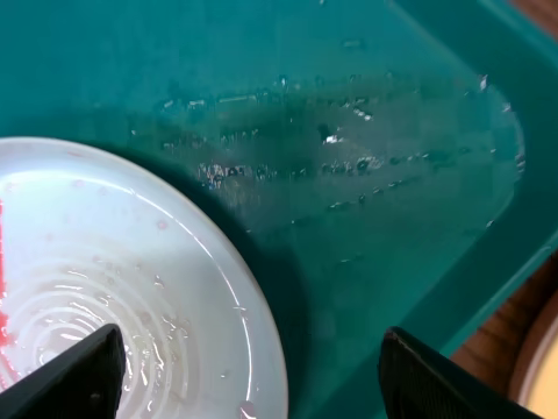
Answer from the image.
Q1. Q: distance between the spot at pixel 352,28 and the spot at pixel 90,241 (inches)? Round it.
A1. Roughly 5 inches.

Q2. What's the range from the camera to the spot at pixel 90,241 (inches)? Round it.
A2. Roughly 6 inches.

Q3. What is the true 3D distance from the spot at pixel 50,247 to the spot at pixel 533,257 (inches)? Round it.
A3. Roughly 7 inches.

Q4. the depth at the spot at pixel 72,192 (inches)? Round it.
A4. Roughly 6 inches.

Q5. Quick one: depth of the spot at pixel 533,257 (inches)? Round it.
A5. Roughly 5 inches.

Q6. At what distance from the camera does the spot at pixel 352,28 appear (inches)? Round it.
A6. Roughly 6 inches.

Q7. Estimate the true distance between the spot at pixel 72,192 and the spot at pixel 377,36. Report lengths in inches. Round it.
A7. Roughly 5 inches.

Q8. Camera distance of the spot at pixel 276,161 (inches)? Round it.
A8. Roughly 6 inches.

